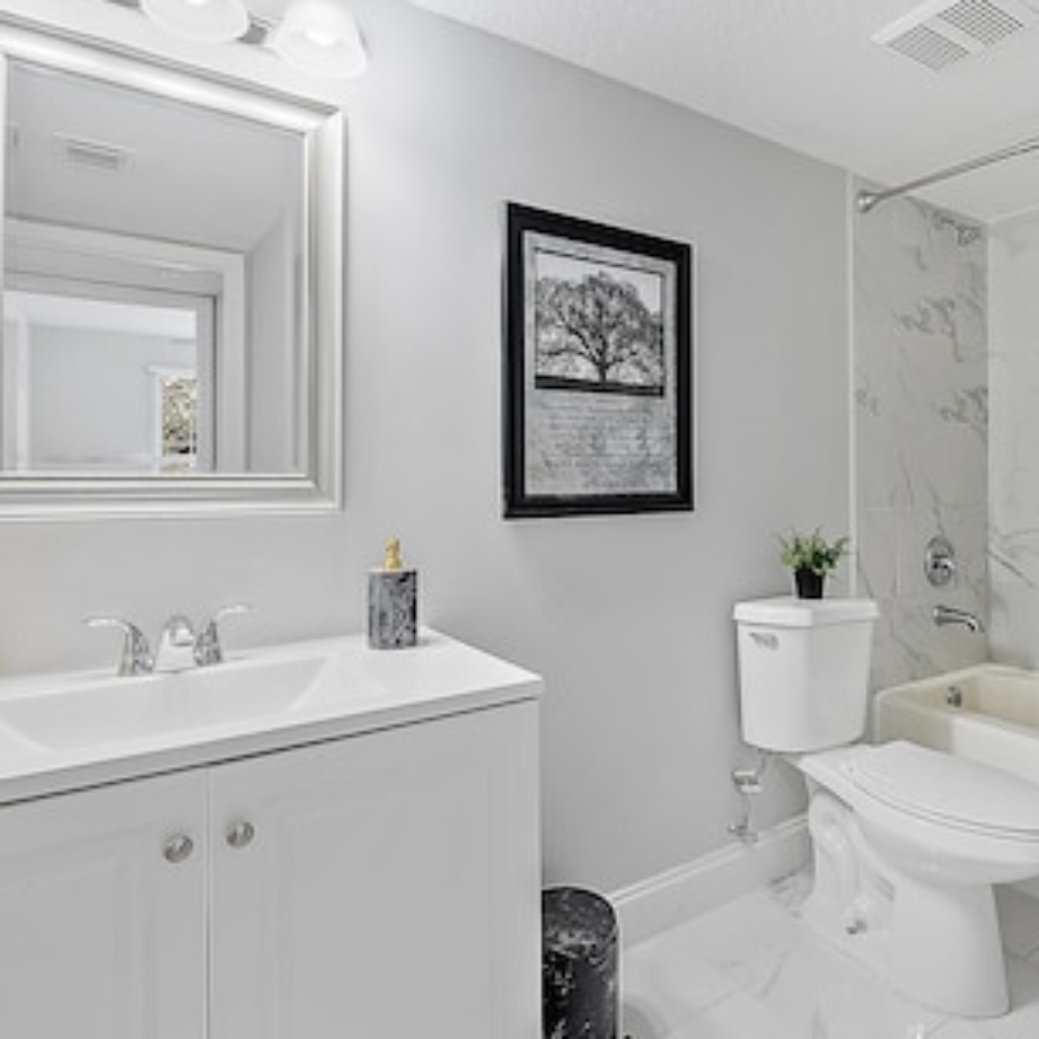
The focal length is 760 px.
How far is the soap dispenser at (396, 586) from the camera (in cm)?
143.8
